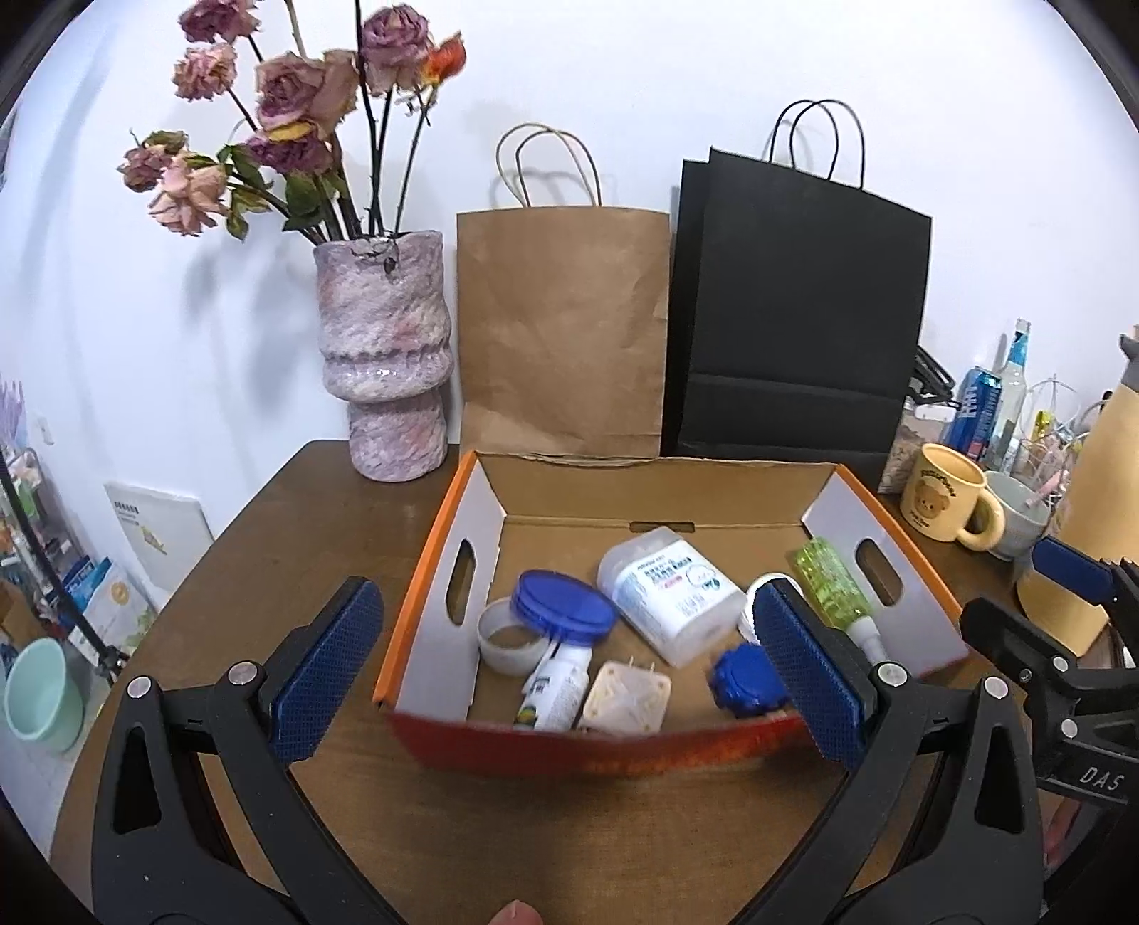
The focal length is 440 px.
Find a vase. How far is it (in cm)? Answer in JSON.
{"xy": [385, 322], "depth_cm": 33.0}
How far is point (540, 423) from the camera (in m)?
0.42
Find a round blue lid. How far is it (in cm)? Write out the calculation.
Position in the image: (563, 608)
Edge pixels: (514, 588), (612, 627)
Span in pixels = √((612 − 514)² + (627 − 588)²) = 105 px
True span ≈ 6.1 cm
Distance from the camera = focal length × true span / span in pixels = 440 × 6.1 / 105 = 25.6 cm
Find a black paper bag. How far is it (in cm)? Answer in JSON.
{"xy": [796, 335], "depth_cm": 33.8}
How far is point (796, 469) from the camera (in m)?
0.34
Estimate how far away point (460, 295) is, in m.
0.40
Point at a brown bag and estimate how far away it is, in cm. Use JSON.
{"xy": [563, 290], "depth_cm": 37.5}
